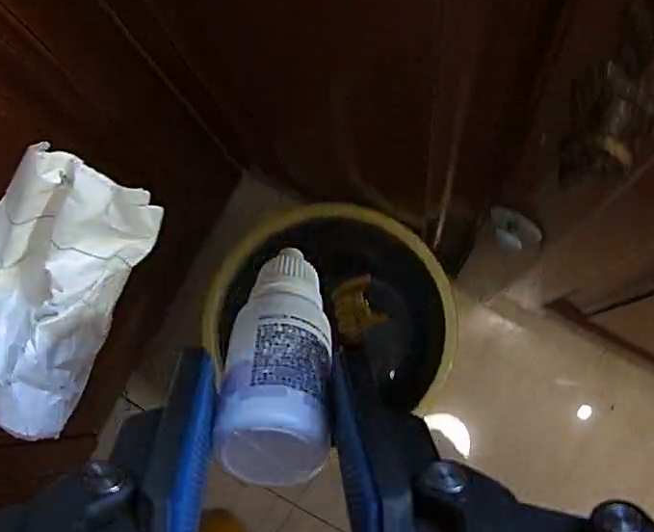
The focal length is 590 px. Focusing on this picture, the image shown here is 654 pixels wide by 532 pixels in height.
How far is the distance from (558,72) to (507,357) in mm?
541

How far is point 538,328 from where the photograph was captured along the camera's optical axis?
68.0cm

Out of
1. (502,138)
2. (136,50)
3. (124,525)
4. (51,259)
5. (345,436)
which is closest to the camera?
(124,525)

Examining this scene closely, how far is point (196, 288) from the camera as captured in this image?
2.478 ft

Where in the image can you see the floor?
(607,444)

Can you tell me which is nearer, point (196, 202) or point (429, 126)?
point (429, 126)

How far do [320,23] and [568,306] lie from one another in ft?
1.485

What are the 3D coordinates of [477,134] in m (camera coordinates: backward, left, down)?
(-0.277, -0.074, -0.063)

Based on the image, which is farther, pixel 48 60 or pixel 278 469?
pixel 48 60

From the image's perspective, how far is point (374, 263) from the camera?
2.045 feet

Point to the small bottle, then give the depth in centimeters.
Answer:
(276, 367), 11.3 centimeters

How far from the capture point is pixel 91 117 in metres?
0.415

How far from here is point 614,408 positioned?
0.655 m

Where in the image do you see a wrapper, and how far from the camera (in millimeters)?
[356,305], 650 millimeters

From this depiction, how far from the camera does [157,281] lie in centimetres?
68.5

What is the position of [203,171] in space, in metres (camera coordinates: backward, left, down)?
(-0.641, 0.137, -0.105)

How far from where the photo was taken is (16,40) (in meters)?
0.303

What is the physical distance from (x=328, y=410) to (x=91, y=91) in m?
0.369

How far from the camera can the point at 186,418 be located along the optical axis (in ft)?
0.310

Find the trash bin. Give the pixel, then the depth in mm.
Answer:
[414,309], 621 mm

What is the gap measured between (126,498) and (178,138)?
51.3 cm
